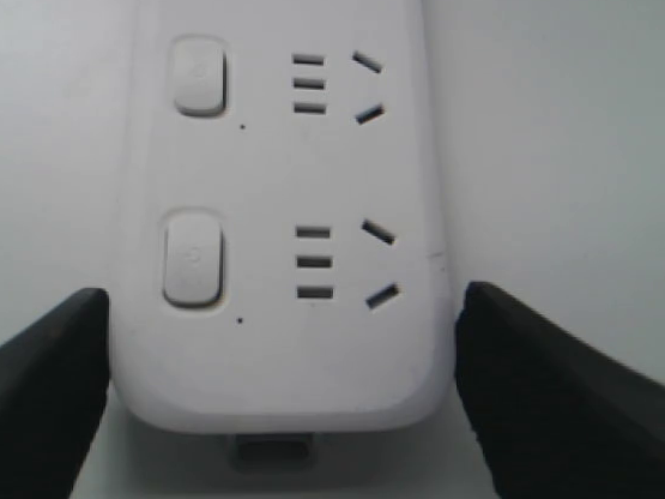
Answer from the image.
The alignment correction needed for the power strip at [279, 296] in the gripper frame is 0.2 centimetres left and 1.1 centimetres up.
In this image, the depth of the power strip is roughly 11.8 centimetres.
